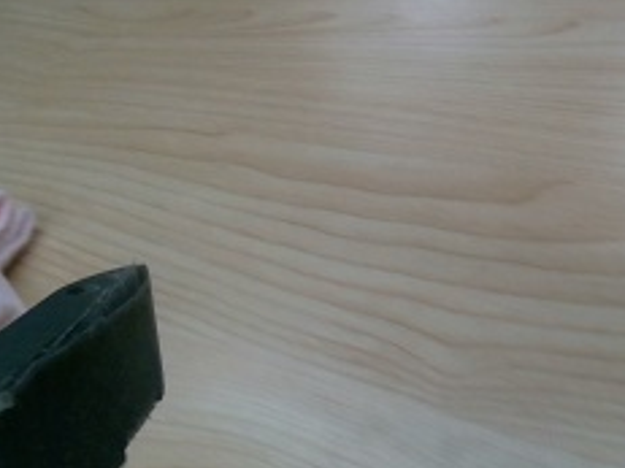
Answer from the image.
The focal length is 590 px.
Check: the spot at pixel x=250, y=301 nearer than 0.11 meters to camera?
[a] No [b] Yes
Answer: a
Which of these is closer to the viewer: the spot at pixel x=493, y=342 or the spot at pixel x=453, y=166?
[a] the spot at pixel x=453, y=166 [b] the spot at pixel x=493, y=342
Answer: b
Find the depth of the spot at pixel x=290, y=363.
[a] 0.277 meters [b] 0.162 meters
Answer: b
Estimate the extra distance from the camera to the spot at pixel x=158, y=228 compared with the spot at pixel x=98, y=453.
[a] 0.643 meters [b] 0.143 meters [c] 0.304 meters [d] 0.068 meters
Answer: b
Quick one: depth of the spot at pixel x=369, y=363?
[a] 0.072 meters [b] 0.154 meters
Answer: b
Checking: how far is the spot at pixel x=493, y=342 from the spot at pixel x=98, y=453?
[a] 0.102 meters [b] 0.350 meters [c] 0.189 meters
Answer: a
